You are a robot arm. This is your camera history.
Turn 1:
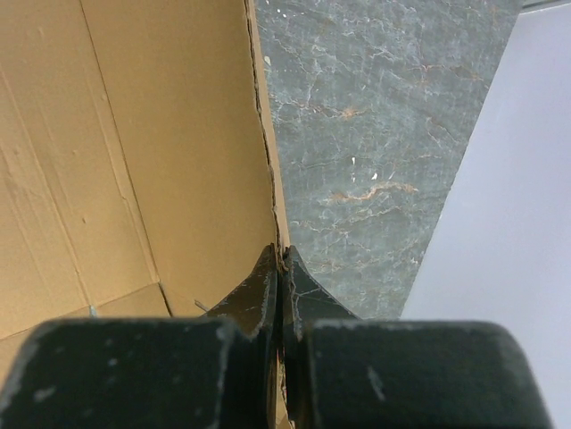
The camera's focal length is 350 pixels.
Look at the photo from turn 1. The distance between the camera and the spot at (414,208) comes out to 52.5 centimeters.
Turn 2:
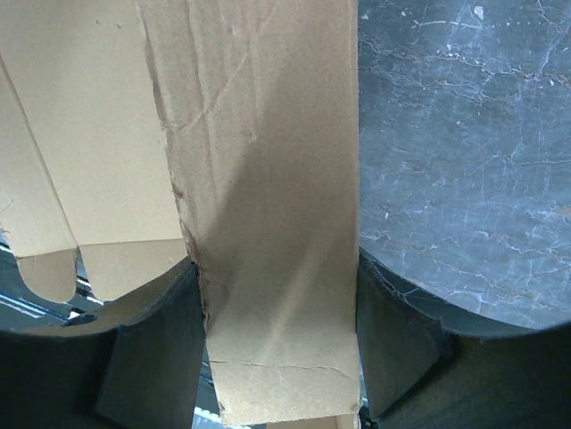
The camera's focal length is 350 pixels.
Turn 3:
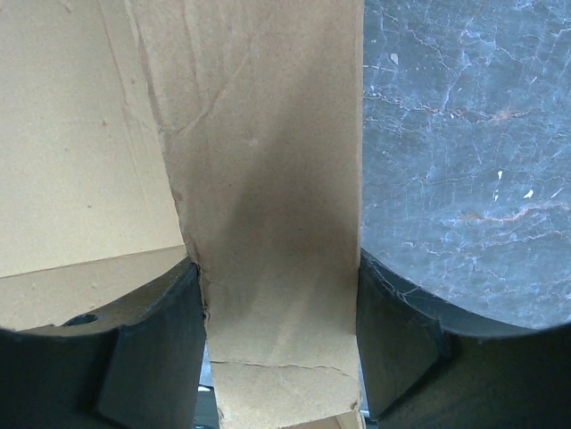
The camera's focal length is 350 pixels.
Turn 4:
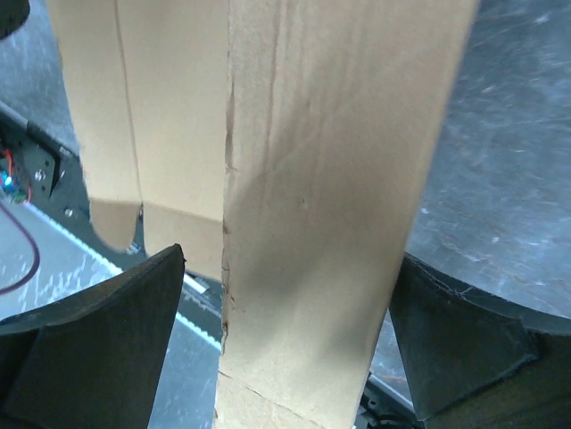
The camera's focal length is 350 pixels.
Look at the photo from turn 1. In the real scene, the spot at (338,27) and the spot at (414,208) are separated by 28.2 centimeters, point to point.
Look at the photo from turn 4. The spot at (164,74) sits 29.8 centimeters from the camera.
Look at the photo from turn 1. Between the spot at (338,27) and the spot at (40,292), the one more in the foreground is the spot at (40,292).
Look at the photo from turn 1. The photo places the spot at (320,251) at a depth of 43.4 centimeters.
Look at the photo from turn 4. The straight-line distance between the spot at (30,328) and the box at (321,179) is 8.0 centimeters.
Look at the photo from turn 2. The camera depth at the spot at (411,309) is 8.3 centimeters.
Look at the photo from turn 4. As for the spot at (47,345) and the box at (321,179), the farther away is the box at (321,179).
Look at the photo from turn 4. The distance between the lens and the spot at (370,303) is 11.9 centimeters.
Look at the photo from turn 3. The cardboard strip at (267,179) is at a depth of 10.8 centimeters.
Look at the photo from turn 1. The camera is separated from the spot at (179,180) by 22.9 centimeters.
